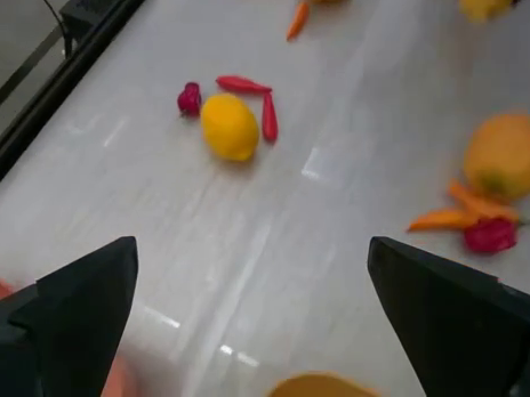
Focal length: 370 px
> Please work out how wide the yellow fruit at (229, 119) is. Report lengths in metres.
About 0.050 metres
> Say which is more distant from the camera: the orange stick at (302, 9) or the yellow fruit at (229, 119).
The orange stick
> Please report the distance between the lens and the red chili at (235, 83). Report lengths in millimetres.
About 386 millimetres
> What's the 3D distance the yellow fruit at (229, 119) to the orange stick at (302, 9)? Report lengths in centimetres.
About 19.6 centimetres
